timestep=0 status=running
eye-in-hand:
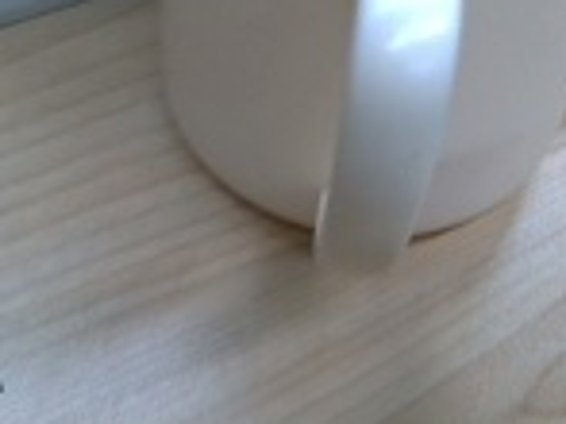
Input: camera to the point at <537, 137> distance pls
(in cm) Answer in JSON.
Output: {"result_cm": 15.9}
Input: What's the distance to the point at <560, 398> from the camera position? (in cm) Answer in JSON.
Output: {"result_cm": 15.4}
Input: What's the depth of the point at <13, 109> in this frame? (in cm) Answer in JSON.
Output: {"result_cm": 18.2}
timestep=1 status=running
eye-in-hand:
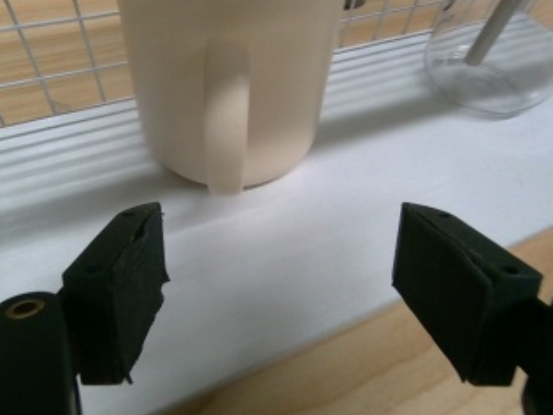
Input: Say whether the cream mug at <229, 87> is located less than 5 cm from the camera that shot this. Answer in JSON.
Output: {"result": false}
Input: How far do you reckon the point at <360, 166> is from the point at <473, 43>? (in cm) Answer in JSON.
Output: {"result_cm": 8.3}
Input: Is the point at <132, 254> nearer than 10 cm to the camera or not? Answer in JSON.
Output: {"result": true}
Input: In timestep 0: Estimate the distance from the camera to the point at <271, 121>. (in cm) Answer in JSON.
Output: {"result_cm": 14.6}
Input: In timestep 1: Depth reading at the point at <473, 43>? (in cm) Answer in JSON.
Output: {"result_cm": 19.6}
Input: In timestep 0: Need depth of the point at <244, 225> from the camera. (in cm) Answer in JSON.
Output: {"result_cm": 17.0}
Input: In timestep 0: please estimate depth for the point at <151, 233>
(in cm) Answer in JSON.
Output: {"result_cm": 16.7}
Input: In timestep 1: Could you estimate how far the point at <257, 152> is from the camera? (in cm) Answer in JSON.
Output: {"result_cm": 15.3}
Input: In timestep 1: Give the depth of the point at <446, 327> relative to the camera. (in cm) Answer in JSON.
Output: {"result_cm": 8.5}
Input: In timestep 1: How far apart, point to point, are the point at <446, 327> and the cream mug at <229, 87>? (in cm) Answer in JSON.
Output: {"result_cm": 7.6}
